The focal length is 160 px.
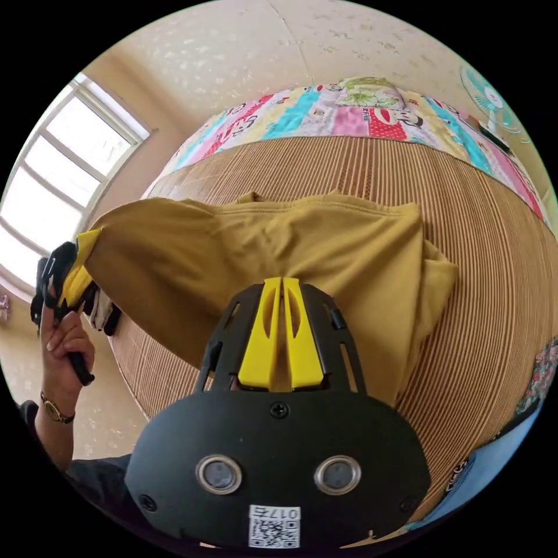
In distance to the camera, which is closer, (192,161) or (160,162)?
(192,161)

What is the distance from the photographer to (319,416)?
42mm

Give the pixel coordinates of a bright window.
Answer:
(63, 180)

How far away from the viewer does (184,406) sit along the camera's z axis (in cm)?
4.3

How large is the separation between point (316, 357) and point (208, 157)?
71.5 centimetres

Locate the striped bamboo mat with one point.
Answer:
[465,244]

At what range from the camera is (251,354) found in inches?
2.74

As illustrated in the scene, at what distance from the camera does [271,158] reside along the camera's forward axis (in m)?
0.321

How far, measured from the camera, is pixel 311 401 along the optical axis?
0.152 ft

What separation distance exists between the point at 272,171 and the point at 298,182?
86 millimetres

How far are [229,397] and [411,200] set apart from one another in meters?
0.310

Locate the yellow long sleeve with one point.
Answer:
(279, 244)

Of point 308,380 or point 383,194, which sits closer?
point 308,380

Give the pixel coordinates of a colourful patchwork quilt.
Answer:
[349,113]

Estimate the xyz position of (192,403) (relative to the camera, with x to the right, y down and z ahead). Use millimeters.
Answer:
(-31, 42, 44)

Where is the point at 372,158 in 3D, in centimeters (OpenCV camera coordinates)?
(18.3, -24.5, 22.4)

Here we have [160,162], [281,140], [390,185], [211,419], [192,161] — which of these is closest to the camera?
[211,419]

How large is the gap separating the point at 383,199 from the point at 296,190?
15.2 cm

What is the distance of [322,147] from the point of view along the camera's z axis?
0.904 ft

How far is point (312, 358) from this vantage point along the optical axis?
0.068m

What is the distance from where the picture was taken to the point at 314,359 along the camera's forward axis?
0.068m
